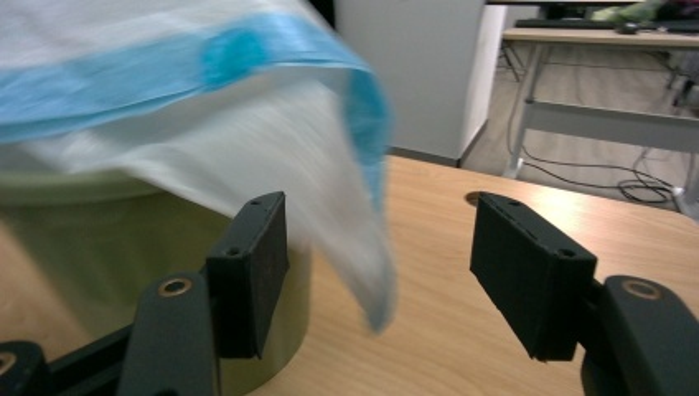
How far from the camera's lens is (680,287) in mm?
350

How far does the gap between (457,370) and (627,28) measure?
57.80 inches

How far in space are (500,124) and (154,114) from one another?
2.692 m

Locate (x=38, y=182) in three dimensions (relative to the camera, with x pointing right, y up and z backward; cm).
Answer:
(-12.2, 0.6, -14.1)

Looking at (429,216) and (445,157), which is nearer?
(429,216)

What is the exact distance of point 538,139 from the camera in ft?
7.595

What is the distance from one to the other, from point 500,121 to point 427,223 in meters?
2.428

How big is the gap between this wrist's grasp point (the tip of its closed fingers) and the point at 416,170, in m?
0.486

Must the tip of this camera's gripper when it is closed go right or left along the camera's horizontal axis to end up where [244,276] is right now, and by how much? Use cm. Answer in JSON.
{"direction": "left", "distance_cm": 2.8}

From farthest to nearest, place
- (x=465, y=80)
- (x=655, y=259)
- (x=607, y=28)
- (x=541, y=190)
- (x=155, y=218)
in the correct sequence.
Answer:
(x=465, y=80) > (x=607, y=28) > (x=541, y=190) > (x=655, y=259) > (x=155, y=218)

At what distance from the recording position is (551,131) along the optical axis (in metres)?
1.749

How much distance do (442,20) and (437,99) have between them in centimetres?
36.7

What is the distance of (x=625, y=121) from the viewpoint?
1.580 m

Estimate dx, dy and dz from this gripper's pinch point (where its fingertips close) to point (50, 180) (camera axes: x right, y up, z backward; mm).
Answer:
(-127, 13, -29)

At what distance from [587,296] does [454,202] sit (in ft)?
1.436

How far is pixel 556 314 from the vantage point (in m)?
0.074

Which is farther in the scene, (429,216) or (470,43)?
(470,43)

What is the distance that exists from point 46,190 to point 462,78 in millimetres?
1815

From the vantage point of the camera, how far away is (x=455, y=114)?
182.7 cm

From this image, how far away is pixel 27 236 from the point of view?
6.42 inches

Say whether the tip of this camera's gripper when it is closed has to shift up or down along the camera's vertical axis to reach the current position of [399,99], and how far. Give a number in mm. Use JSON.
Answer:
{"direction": "up", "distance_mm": 532}

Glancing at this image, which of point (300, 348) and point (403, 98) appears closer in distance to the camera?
point (300, 348)

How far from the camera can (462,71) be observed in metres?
1.715

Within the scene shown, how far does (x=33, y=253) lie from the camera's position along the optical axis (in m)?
0.173

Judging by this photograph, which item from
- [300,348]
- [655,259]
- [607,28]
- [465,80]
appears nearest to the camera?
[300,348]

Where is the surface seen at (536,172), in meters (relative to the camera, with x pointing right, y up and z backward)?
(1.008, 0.134, -1.914)

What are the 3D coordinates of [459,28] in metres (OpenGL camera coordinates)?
(0.507, 0.772, -1.635)
